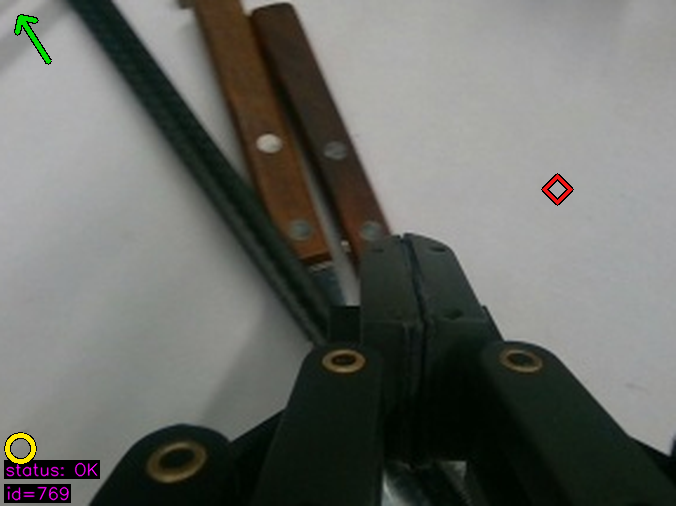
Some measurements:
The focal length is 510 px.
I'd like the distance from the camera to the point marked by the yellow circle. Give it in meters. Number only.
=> 0.115
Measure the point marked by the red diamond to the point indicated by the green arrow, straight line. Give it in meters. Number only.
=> 0.179
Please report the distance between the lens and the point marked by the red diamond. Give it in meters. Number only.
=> 0.160
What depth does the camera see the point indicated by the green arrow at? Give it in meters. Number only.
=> 0.164
